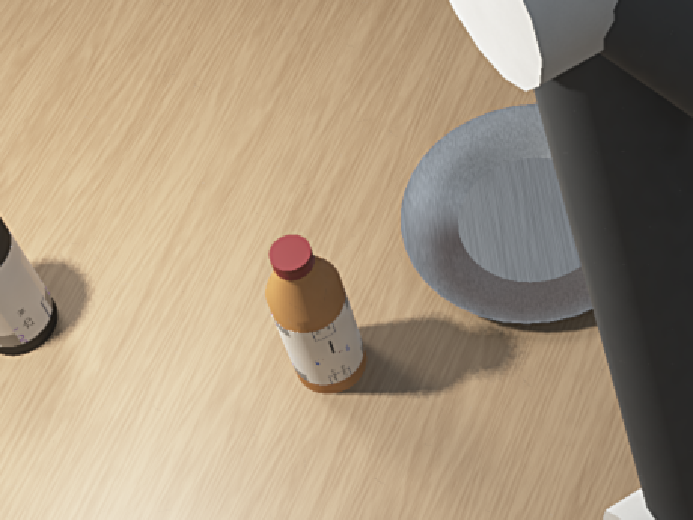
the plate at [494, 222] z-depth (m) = 1.24
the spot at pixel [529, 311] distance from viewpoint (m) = 1.18
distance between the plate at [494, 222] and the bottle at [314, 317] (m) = 0.21
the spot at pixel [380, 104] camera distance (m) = 1.33
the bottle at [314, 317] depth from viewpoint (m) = 1.10
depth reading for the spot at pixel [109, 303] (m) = 1.27
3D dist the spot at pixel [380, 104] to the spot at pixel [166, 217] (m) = 0.21
